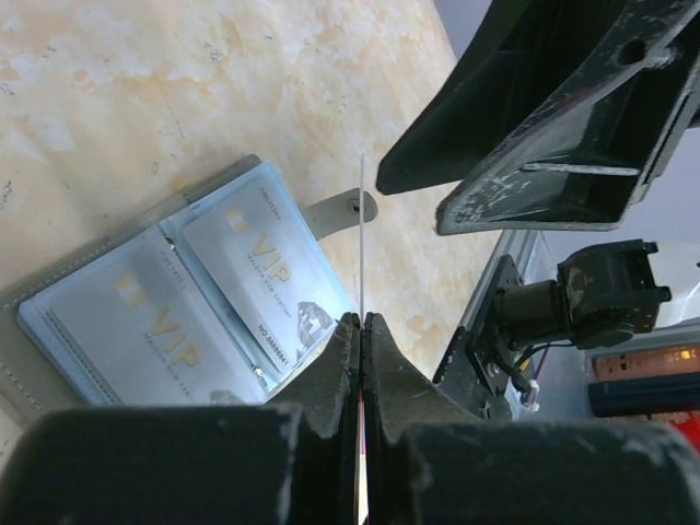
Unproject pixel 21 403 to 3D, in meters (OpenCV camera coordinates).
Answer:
(-0.104, 0.045, 0.151)

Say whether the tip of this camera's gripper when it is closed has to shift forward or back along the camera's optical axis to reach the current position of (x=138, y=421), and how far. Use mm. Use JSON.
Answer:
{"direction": "back", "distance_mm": 116}

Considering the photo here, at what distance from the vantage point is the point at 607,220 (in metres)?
0.180

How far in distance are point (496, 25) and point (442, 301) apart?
27.1 centimetres

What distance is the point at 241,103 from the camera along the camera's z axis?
0.884 feet

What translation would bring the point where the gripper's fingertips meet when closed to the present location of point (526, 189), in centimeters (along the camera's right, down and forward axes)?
(5.9, -4.5, 1.8)

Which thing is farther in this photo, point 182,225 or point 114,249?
point 182,225

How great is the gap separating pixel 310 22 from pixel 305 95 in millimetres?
71

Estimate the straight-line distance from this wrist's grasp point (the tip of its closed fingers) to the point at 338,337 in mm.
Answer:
30

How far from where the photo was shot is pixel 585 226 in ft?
0.586

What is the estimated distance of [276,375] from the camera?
23.1 centimetres

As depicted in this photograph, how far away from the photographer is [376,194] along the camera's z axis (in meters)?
0.369

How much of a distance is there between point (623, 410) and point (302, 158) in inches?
26.80

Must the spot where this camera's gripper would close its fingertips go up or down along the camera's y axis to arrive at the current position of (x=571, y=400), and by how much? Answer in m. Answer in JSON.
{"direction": "down", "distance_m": 0.176}

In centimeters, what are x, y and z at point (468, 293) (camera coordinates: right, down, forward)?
(11.8, 3.1, 46.8)

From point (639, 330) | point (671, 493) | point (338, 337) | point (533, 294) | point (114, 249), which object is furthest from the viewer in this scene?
point (533, 294)

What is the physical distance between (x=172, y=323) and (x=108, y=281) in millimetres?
29

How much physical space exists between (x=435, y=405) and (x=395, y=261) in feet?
0.957

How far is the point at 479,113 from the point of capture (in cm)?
18.7

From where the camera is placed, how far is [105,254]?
0.175 metres

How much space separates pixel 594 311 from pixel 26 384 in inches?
16.02

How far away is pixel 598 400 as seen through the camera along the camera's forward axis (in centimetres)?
73.5

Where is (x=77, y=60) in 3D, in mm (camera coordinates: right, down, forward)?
(-113, -83, 196)

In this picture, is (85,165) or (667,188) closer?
(85,165)

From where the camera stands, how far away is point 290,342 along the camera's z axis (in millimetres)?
237

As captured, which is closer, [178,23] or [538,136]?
[538,136]

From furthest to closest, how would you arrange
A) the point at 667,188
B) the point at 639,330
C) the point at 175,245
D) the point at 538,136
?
the point at 667,188, the point at 639,330, the point at 175,245, the point at 538,136
